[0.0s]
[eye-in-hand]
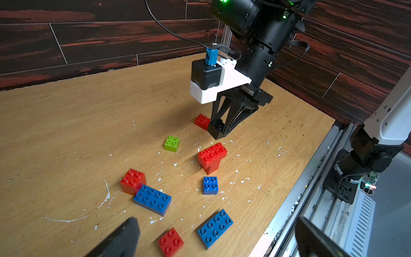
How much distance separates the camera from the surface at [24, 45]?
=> About 0.450 m
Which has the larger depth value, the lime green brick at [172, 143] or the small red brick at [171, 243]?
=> The lime green brick
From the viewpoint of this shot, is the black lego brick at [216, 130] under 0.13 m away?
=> No
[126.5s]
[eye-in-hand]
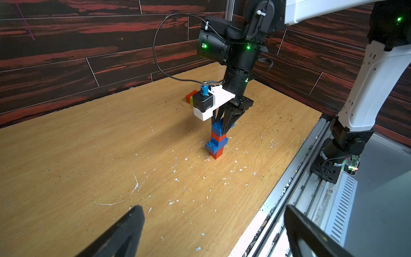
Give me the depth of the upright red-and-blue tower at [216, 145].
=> About 0.402 m
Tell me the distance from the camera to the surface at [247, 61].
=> About 0.291 m
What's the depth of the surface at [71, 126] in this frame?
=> About 0.473 m
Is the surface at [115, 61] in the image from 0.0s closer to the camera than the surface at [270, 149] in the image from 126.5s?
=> No
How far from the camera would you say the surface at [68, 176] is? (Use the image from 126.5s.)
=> About 0.366 m
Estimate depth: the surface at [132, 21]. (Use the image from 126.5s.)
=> About 0.547 m
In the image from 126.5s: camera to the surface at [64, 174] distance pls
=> About 0.367 m
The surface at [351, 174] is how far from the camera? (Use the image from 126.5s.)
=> About 0.452 m
